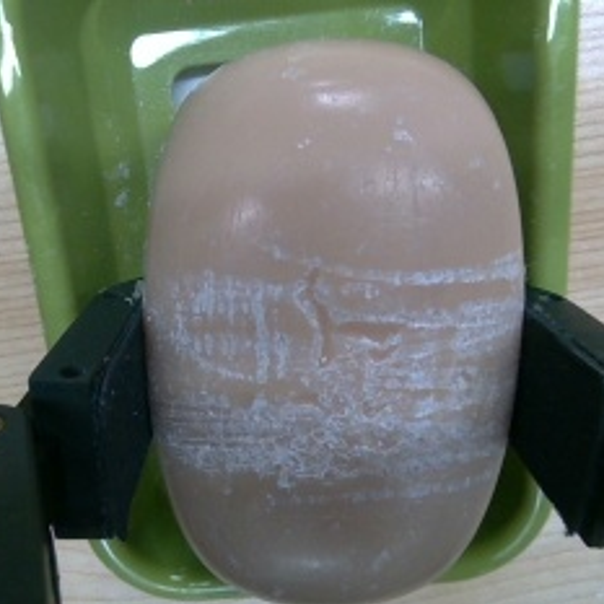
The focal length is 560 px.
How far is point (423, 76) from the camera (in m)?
0.068
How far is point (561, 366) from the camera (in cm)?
7.2
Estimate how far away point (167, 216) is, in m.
0.070
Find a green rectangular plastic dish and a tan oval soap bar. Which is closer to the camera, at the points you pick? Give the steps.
Green rectangular plastic dish: pixel (89, 58), depth ≈ 10.5 cm
Tan oval soap bar: pixel (333, 270), depth ≈ 6.4 cm
Depths: 6.4 < 10.5
Answer: tan oval soap bar
